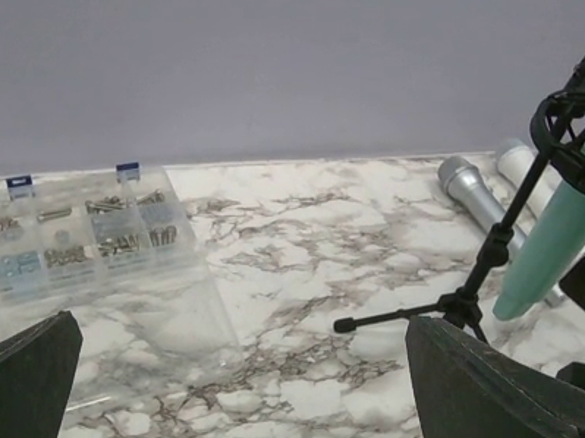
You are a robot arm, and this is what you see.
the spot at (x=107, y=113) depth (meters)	0.670
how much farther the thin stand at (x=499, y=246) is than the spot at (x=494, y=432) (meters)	0.390
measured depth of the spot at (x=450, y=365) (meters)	0.114
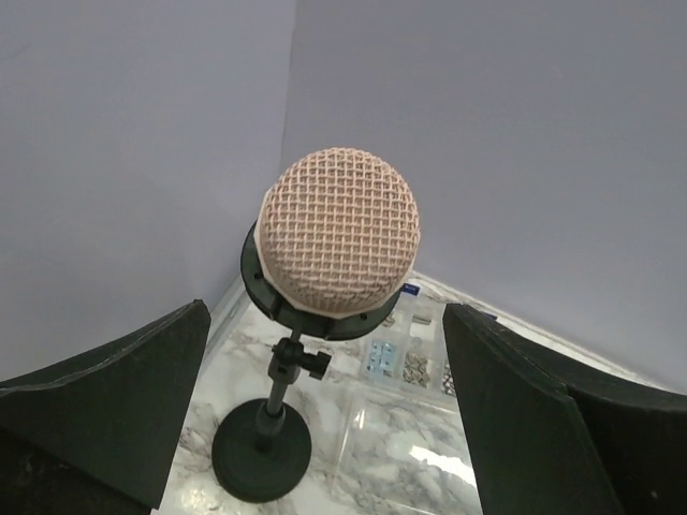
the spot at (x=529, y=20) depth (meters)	0.371
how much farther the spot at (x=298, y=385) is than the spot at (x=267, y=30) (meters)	0.121
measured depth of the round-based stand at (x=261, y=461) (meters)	0.452
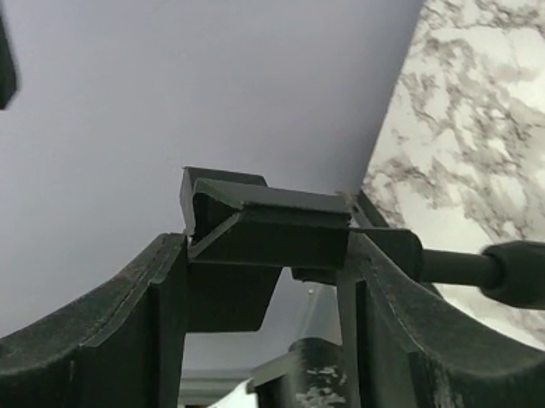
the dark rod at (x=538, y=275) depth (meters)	0.195
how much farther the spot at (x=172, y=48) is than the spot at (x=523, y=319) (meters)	0.174
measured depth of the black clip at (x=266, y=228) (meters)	0.130
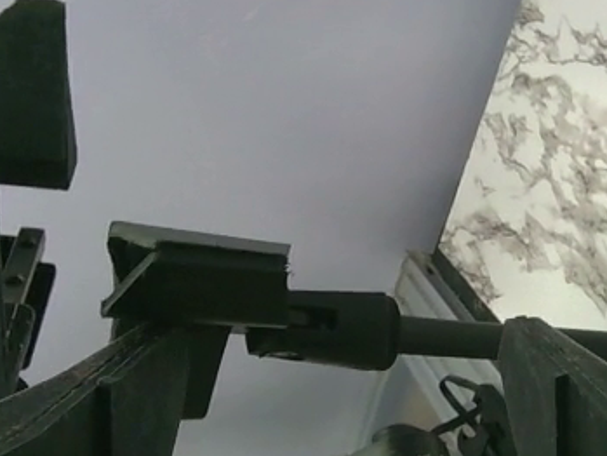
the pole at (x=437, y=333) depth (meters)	0.201
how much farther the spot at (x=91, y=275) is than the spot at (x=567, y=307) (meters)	0.173
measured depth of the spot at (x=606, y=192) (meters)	0.443
